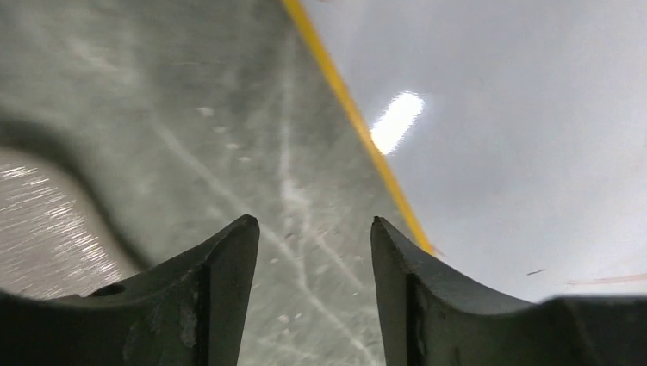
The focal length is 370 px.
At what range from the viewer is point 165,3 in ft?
0.506

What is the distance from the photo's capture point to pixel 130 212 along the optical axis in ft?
0.661

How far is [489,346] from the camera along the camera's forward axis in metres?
0.048

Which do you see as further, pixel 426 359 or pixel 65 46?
pixel 65 46

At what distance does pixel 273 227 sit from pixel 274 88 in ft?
0.260

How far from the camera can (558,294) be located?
24.9 centimetres

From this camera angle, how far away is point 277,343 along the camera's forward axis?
0.258 metres

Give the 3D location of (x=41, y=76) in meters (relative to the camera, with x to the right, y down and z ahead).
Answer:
(-0.126, -0.048, 0.165)

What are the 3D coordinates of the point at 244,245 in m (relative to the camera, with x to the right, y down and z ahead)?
(-0.027, 0.021, 0.126)

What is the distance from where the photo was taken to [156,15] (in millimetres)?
156

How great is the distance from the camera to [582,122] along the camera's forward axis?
0.620ft

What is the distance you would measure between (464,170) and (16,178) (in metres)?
0.218

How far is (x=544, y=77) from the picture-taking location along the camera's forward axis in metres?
0.177

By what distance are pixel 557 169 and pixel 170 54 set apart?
20.7 centimetres

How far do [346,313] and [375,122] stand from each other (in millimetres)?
134

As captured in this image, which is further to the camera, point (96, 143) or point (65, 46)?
point (96, 143)

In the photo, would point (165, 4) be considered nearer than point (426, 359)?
No

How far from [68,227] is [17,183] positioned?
0.030m

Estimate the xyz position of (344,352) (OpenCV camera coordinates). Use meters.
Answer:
(0.015, 0.122, 0.267)

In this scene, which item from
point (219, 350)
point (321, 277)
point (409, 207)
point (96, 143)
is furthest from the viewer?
point (321, 277)

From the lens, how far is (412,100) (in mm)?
179

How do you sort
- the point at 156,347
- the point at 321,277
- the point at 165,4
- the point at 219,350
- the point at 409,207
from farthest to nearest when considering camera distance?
the point at 321,277 > the point at 409,207 > the point at 165,4 > the point at 219,350 > the point at 156,347

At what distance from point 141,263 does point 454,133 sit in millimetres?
190
